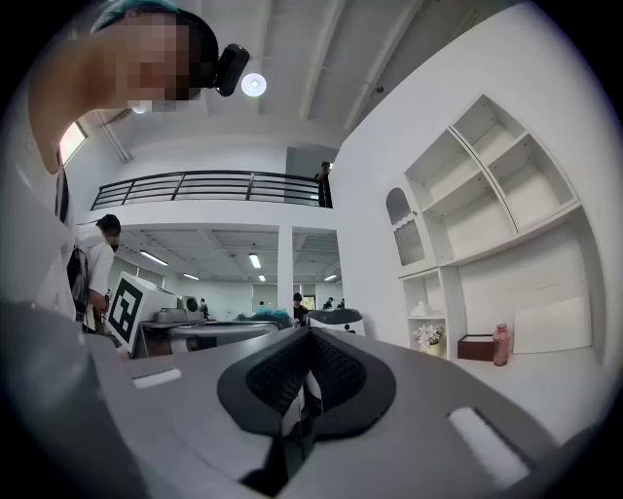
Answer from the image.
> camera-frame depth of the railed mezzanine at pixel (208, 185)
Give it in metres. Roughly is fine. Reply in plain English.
In this image, the depth of the railed mezzanine at pixel (208, 185) is roughly 2.5 m.
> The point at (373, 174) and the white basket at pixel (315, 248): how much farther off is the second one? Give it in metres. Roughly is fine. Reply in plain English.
I can't answer that: there isn't a white basket in the photo.
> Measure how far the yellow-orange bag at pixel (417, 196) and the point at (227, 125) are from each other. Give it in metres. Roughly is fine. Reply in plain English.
I can't tell, because I don't see any yellow-orange bag.
